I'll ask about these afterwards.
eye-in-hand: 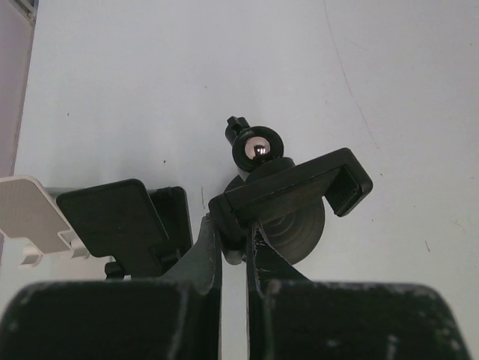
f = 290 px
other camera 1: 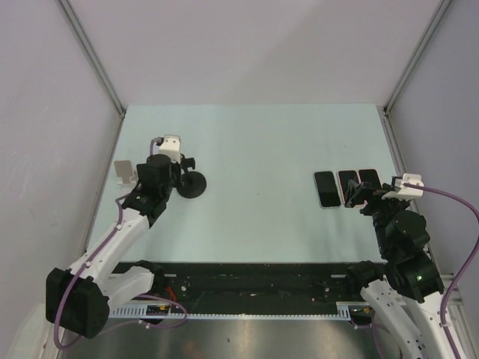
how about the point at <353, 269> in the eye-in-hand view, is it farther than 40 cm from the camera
Nope.

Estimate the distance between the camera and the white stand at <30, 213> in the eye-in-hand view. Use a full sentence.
As far as I can tell, the white stand at <30, 213> in the eye-in-hand view is 24.8 cm from the camera.

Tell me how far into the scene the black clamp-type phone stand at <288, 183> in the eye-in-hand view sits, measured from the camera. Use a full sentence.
The camera sees the black clamp-type phone stand at <288, 183> in the eye-in-hand view at a depth of 13.2 cm.

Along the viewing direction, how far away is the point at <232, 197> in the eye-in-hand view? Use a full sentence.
The scene depth at the point at <232, 197> in the eye-in-hand view is 12.8 cm.

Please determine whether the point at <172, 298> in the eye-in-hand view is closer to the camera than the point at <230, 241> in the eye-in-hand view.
Yep.

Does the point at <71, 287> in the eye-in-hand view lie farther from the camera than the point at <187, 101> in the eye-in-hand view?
Nope.

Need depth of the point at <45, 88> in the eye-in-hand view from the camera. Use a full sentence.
The z-distance from the camera to the point at <45, 88> in the eye-in-hand view is 39.6 cm.

